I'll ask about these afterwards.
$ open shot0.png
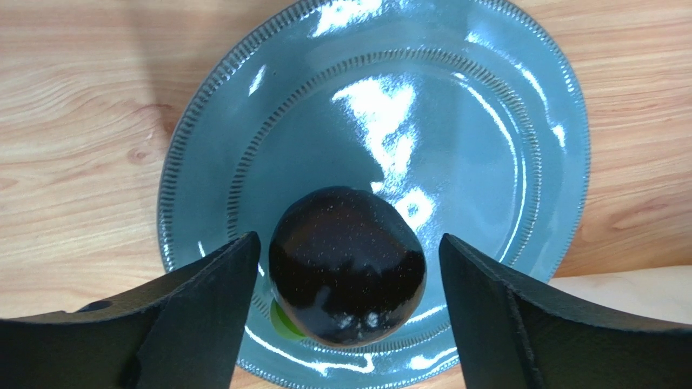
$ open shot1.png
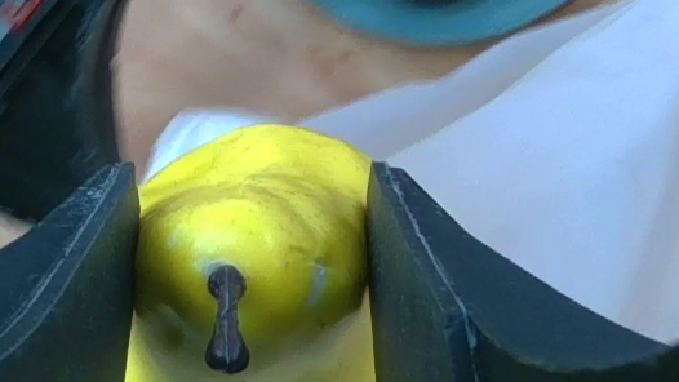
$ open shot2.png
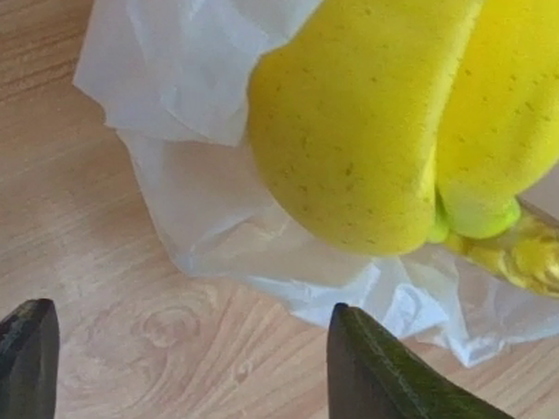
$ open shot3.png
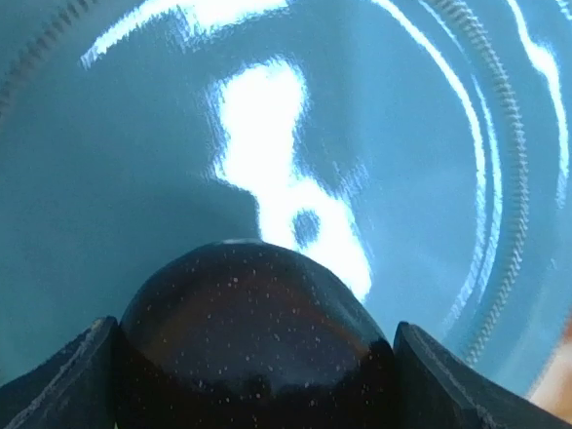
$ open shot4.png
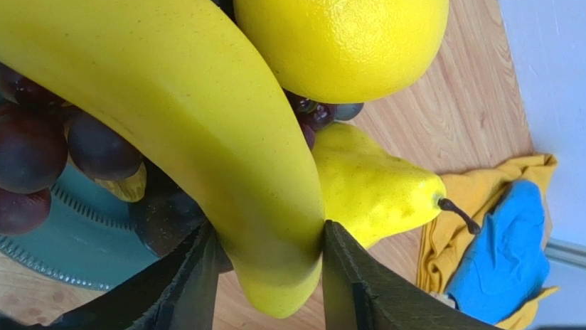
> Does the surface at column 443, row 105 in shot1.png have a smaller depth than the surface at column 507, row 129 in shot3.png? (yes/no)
No
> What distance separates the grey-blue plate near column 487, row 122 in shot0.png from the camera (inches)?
7.0 inches
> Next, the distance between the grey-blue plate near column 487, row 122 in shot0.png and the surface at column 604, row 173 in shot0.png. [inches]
4.2 inches
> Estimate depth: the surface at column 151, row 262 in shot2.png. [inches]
8.3 inches
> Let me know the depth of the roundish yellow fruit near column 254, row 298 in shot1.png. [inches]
5.0 inches
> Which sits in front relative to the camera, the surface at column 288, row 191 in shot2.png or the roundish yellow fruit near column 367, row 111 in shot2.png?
The roundish yellow fruit near column 367, row 111 in shot2.png
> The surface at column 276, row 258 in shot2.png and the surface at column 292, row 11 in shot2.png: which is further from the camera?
The surface at column 276, row 258 in shot2.png
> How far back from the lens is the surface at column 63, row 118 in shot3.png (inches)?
6.0 inches
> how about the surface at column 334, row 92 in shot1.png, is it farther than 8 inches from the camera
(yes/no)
Yes
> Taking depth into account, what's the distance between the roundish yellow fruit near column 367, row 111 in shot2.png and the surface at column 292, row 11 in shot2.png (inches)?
0.8 inches
